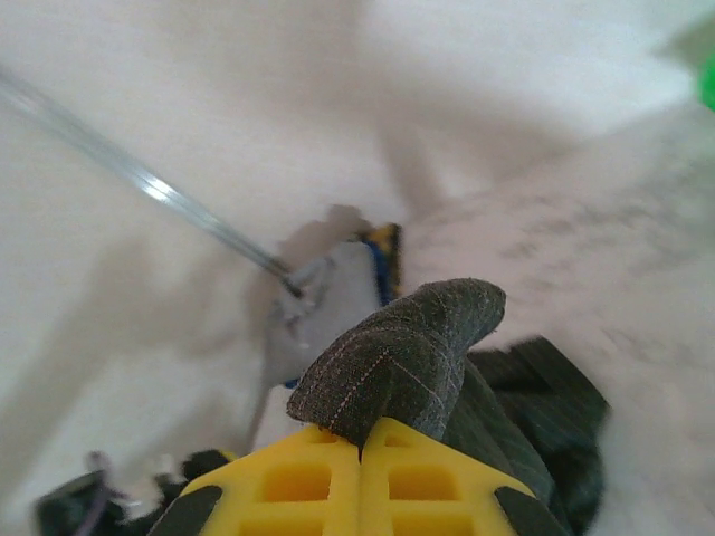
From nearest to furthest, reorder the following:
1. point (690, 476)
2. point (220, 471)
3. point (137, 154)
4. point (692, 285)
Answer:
point (220, 471) < point (690, 476) < point (692, 285) < point (137, 154)

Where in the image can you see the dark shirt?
(408, 347)

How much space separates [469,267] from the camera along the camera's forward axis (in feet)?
2.351

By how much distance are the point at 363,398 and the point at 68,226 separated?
917 mm

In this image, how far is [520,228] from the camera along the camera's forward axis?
2.234 ft

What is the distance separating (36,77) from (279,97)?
0.449 m

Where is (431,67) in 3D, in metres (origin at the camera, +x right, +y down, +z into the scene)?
(0.106, -0.290, 0.622)

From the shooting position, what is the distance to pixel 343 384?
86mm

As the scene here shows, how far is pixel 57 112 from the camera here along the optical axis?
2.697ft

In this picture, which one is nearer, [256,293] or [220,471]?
[220,471]

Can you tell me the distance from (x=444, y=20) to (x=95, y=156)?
2.376ft

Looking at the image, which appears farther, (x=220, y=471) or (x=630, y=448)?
(x=630, y=448)

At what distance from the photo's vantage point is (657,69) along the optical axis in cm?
57.0

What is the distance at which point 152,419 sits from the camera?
0.827 metres

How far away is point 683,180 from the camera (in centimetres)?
52.7

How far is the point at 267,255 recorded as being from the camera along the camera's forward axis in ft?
3.622

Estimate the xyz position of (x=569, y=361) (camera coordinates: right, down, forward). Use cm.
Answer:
(23.6, 10.0, 48.6)

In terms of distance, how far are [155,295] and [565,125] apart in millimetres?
814
